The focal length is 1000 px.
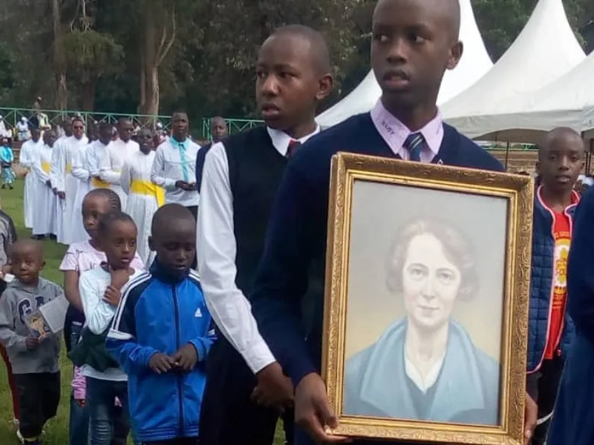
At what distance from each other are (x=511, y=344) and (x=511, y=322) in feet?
0.16

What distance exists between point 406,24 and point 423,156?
302 millimetres

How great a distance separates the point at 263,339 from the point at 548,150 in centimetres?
298

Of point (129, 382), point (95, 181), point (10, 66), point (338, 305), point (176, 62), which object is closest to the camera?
point (338, 305)

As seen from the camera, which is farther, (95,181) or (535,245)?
(95,181)

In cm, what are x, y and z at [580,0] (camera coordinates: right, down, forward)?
(1546, -1214, 5424)

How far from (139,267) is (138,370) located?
992 millimetres

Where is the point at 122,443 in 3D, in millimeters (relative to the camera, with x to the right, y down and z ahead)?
(-885, 1123, 5088)

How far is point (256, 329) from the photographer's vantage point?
286cm

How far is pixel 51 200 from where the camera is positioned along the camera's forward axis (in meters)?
17.0

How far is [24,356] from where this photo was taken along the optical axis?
5531 millimetres

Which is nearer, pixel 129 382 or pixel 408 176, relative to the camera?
pixel 408 176

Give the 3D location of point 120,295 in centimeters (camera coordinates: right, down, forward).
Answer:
(-82, 34, 463)

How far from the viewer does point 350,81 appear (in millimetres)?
46624

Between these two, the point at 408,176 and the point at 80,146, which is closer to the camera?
the point at 408,176

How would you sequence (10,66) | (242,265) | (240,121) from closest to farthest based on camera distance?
(242,265)
(240,121)
(10,66)

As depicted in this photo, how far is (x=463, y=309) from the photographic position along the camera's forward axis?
209 centimetres

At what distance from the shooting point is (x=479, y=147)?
7.76 ft

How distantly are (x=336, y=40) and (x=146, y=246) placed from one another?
95.3 feet

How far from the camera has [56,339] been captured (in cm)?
556

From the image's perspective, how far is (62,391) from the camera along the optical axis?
7.00 m

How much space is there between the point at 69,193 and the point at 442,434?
1425 centimetres

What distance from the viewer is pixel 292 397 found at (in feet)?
8.68
